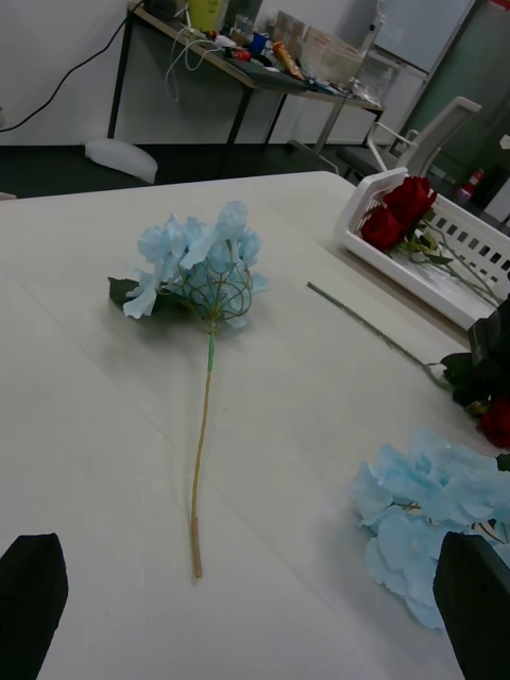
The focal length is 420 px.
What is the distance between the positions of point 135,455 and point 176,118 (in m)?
2.71

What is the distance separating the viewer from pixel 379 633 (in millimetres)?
281

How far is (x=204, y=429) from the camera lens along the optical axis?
1.127ft

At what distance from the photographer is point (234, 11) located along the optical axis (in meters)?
2.17

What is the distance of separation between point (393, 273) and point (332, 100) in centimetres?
204.0

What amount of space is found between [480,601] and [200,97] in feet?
9.78

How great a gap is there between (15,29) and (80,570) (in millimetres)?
2106

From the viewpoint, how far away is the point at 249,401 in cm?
39.0

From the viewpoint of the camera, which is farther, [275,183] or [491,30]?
[491,30]

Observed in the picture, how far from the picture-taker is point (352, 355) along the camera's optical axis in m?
0.51

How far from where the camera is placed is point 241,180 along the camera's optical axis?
2.585 feet

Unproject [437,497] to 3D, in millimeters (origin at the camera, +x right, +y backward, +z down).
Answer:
(124, -278, 106)

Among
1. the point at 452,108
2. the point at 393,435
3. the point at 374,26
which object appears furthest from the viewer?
the point at 374,26

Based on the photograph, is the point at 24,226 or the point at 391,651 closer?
the point at 391,651

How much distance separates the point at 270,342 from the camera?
466mm

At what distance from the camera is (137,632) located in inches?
9.12

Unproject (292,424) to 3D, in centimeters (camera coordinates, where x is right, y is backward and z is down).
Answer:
(3.7, -39.0, 7.9)

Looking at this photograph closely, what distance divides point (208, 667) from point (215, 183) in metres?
0.68

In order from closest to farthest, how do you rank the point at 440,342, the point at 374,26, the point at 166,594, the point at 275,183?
the point at 166,594 → the point at 440,342 → the point at 275,183 → the point at 374,26

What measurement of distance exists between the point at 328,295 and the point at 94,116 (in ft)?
6.92

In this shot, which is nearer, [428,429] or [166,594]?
[166,594]

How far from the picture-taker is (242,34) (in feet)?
7.06

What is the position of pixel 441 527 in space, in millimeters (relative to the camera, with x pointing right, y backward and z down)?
(132, -289, 131)
